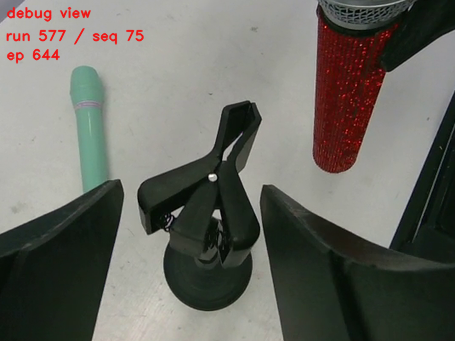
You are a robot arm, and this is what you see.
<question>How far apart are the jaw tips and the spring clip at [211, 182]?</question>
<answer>13mm</answer>
